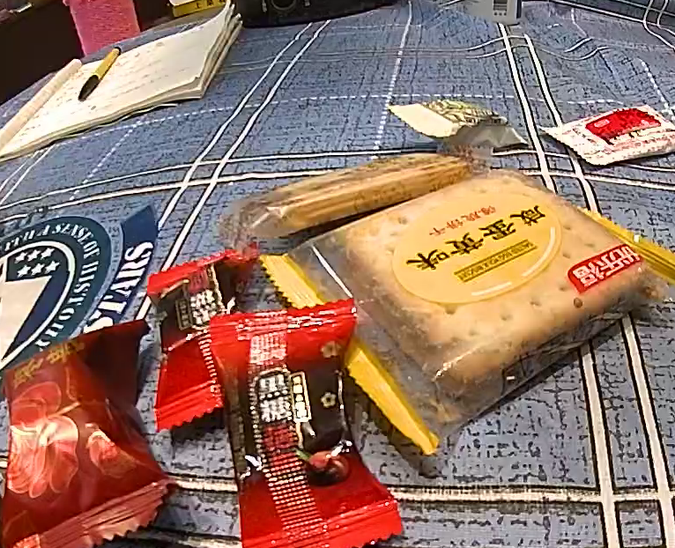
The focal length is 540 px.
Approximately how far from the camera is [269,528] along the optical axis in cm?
10.6

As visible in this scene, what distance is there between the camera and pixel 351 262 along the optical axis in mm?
151

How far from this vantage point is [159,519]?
0.118 metres

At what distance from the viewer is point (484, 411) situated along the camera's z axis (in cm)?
12.5

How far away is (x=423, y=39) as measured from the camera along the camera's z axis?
14.20 inches

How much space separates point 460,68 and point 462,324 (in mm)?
231

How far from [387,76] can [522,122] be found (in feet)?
0.314

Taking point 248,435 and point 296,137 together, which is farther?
point 296,137

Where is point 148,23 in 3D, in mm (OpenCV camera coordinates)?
(-284, -375, 701)

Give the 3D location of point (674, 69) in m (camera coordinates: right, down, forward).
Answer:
(0.224, -0.161, 0.314)

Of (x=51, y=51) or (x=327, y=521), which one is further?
(x=51, y=51)

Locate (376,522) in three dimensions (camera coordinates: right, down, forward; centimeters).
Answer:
(0.7, 5.1, 10.4)

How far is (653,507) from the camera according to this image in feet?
0.324

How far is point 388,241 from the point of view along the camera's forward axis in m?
0.153

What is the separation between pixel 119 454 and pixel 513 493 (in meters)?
0.087

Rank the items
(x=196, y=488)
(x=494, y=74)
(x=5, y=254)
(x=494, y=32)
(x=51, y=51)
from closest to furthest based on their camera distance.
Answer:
(x=196, y=488) → (x=5, y=254) → (x=494, y=74) → (x=494, y=32) → (x=51, y=51)

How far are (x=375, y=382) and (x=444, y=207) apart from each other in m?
0.066

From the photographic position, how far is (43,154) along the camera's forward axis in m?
0.320

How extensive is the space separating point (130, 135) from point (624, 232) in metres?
0.269

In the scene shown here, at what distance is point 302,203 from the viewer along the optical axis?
17.1 centimetres

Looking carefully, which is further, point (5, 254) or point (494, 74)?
point (494, 74)

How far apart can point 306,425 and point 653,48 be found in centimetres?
39.7

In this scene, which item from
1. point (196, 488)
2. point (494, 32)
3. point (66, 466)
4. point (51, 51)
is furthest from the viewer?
point (51, 51)
